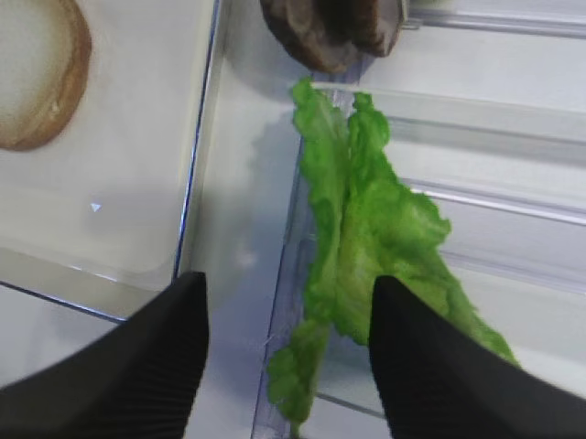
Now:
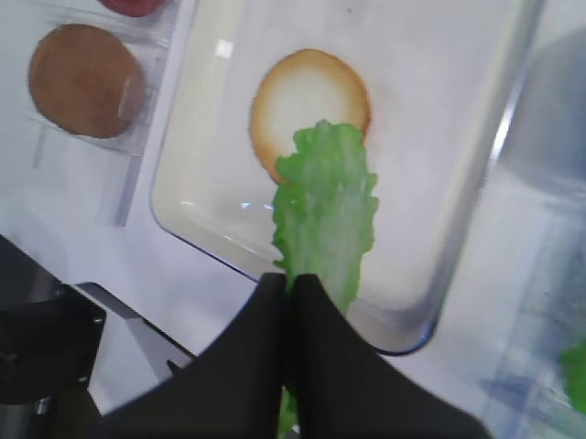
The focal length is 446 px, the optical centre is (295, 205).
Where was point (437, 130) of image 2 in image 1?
[163, 51]
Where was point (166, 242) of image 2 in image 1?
out of view
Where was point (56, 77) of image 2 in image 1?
out of view
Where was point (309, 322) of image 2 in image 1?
on the gripper
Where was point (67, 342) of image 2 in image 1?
out of view
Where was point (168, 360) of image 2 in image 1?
out of view
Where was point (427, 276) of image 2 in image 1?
[183, 227]
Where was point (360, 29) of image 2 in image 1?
out of view
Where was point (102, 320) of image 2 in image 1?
out of view
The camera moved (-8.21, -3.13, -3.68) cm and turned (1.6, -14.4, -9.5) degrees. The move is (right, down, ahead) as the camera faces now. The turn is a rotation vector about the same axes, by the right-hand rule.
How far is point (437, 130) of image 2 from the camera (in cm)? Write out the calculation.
Same point in image 1: (163, 51)
Lens distortion: small
Corrected for the turn = (163, 51) rotated by (-1.6, 14.4, 9.5) degrees = (304, 60)
Parallax in x = 304 − 437 = -133 px
Pixels from centre = 304 − 295 = 9 px
Depth = (focal length × move right − pixels from centre × move ahead) ÷ parallax = (446 × (-8.21) − 9 × (-3.68)) ÷ (-133) = (-3661.66 − (-33.12)) ÷ (-133) = -3628.54 ÷ (-133) = 27.3 cm
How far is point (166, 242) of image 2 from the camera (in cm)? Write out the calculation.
Same point in image 1: out of view, so can't triangulate
Depth by eye ≈ 40.1 cm
